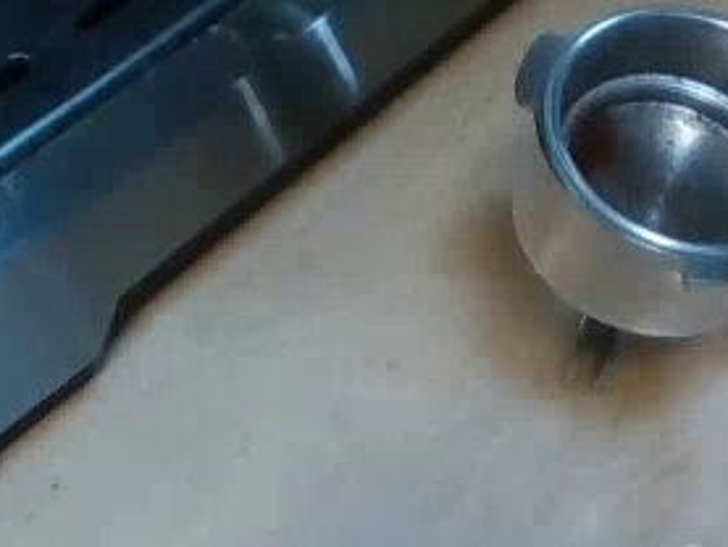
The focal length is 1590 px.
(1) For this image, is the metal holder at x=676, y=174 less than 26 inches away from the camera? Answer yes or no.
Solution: yes
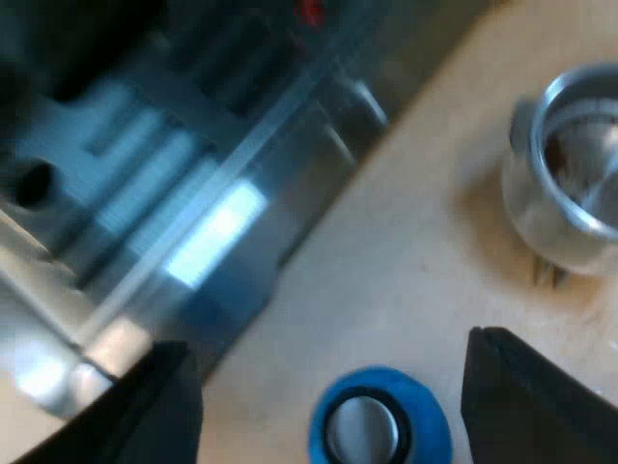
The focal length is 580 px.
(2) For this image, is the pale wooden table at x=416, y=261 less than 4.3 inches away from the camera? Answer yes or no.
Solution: no
